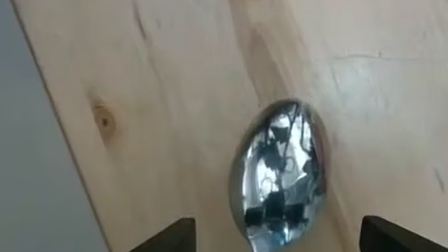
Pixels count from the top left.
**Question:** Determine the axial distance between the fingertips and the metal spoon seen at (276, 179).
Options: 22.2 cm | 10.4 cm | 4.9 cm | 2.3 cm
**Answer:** 2.3 cm

